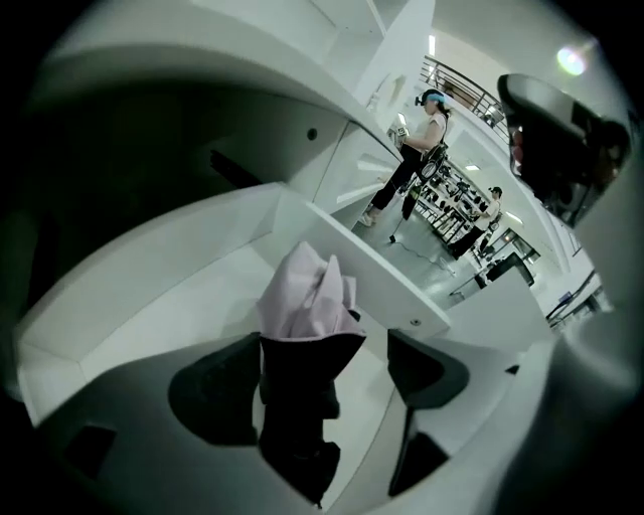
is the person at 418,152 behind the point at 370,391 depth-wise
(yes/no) yes
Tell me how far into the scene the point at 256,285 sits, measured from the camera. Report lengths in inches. 6.9
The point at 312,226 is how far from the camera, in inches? 7.6
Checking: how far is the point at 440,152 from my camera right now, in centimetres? 94.2
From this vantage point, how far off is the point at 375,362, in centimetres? 17.0
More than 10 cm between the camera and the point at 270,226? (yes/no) yes
